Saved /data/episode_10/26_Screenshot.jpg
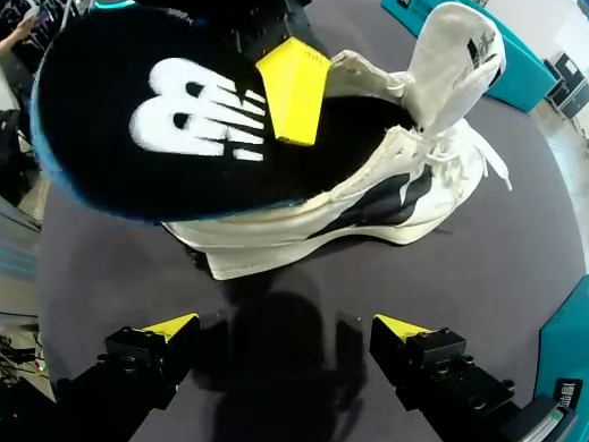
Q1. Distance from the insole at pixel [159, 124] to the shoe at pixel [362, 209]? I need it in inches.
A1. 4.2

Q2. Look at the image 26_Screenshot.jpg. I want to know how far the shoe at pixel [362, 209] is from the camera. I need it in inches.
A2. 4.9

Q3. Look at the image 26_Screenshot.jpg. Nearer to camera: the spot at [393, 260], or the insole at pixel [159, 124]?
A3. insole at pixel [159, 124]

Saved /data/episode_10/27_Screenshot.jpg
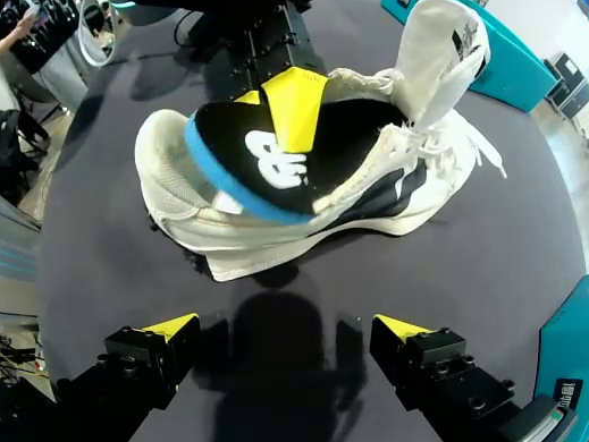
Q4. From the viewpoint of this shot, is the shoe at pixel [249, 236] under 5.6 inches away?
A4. Yes

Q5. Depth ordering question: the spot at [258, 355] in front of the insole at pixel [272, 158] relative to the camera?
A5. No

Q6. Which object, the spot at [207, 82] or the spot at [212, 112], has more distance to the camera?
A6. spot at [207, 82]

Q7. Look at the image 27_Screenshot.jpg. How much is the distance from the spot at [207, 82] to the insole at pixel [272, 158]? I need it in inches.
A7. 9.3

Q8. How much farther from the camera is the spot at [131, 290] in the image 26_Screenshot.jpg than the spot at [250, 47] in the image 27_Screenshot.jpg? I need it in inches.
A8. 2.6

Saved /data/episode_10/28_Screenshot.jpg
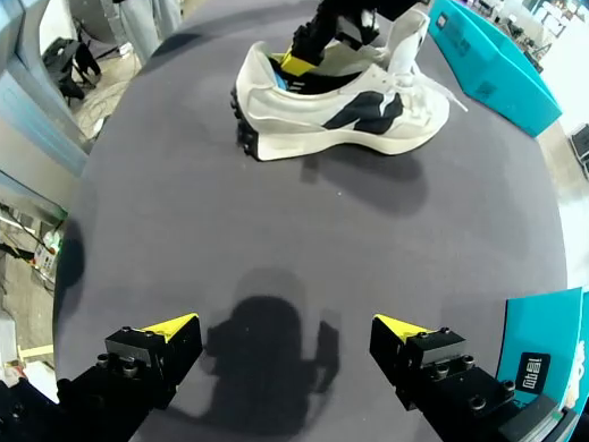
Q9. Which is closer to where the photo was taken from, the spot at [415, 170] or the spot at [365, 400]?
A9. spot at [365, 400]

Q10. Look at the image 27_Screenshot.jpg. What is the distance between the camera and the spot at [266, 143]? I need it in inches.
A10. 3.7

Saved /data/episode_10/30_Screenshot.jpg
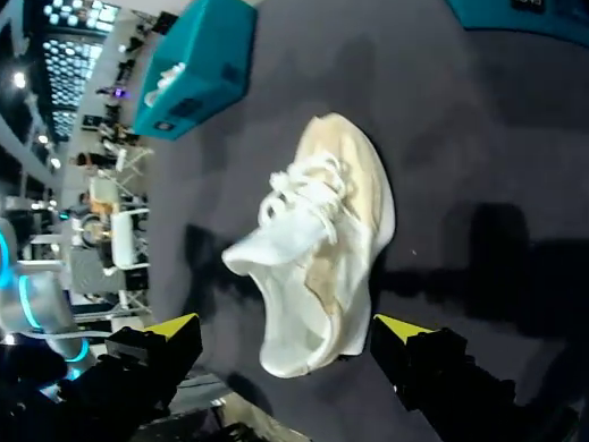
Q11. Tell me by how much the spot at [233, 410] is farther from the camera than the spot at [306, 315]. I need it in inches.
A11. 58.7

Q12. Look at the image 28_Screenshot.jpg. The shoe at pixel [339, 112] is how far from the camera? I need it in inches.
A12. 8.5

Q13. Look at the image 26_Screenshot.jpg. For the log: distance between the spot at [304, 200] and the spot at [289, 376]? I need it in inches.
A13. 5.5

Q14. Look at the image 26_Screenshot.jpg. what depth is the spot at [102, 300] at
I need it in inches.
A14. 6.3

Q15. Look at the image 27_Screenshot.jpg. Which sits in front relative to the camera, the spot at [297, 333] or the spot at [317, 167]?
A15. spot at [317, 167]

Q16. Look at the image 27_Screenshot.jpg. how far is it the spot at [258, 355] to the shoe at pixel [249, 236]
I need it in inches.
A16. 4.1

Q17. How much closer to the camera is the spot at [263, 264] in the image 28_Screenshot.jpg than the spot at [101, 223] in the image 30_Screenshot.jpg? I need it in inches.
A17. 76.8

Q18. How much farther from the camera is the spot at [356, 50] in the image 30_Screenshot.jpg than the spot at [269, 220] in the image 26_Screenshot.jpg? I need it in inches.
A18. 6.5

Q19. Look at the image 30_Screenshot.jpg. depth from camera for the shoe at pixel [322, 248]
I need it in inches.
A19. 7.5

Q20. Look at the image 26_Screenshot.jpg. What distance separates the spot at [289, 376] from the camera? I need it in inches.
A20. 6.1

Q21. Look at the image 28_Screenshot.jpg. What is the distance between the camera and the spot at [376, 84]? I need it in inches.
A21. 7.8

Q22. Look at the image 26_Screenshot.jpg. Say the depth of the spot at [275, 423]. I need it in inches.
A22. 5.5

